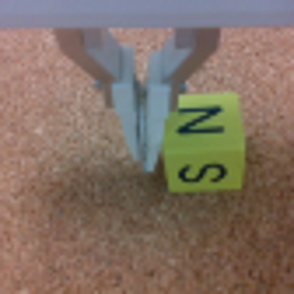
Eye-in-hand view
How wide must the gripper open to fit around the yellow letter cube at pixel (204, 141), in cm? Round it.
3
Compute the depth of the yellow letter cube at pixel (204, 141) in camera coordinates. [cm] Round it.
16
